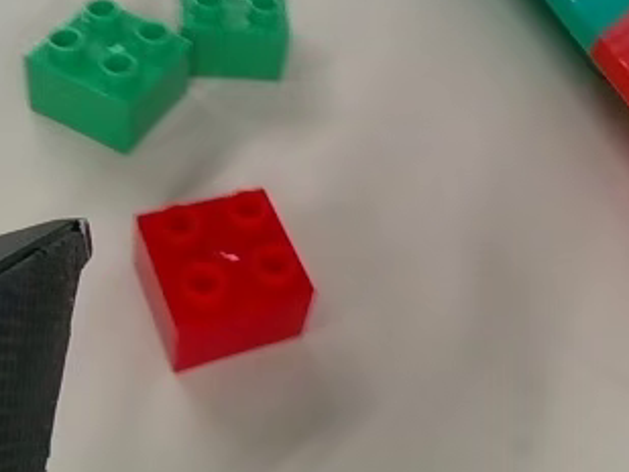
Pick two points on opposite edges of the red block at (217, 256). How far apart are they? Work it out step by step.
True size ~ 3.5 cm
Endpoints: (201, 200), (246, 350)
Size in pixels = sqrt((246 - 201)**2 + (350 - 200)**2) = 157 px
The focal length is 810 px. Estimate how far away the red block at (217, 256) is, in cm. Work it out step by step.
Distance = focal length * true size / size in pixels = 810 * 3.5 / 157 = 18.1 cm
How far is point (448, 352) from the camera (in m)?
0.193
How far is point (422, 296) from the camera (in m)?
0.202
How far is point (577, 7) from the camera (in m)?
0.249
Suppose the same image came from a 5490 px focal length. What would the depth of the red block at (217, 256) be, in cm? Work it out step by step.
Distance = focal length * true size / size in pixels = 5490 * 3.5 / 157 = 122.4 cm
